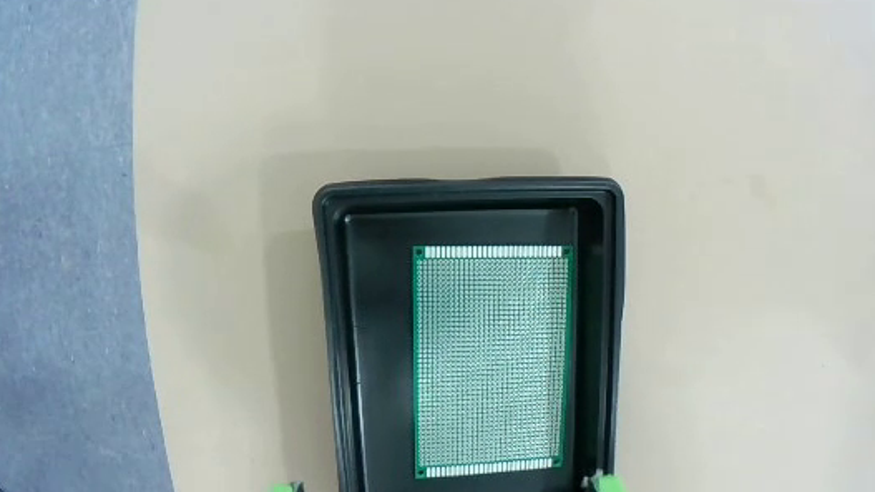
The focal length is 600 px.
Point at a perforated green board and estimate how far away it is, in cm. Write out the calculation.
Position in the image: (492, 306)
Endpoints: (493, 246), (493, 472)
Size in pixels = 472 - 246 = 226 px
Real size ≈ 11.8 cm
Distance from the camera = focal length · real size / size in pixels = 600 · 11.8 / 226 = 31.3 cm
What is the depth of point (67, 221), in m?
1.03
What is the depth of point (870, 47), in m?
0.30
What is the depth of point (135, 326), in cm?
109.5
